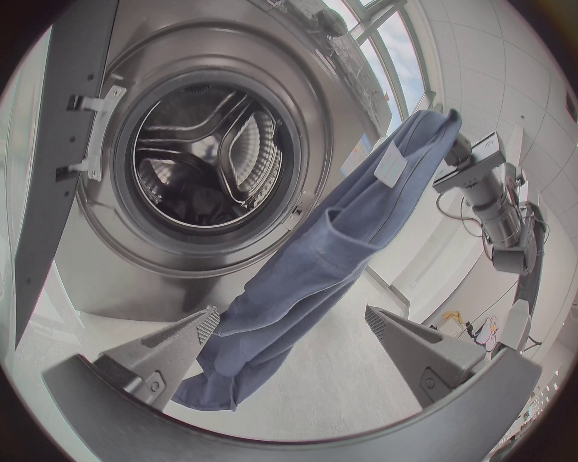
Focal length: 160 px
<question>Is the surface at (x=267, y=215) more than 70 centimeters from where the picture was taken?</question>
<answer>no</answer>
<question>Need depth of the surface at (x=237, y=293) from the camera. Report lengths in centimeters. Reply in plain English.</question>
<answer>That's 42.6 centimeters.</answer>
<question>Checking: how far is the surface at (x=390, y=282) from my camera right now? Report lengths in centimeters. Reply in plain English.</question>
<answer>The camera is 200.0 centimeters from the surface at (x=390, y=282).</answer>
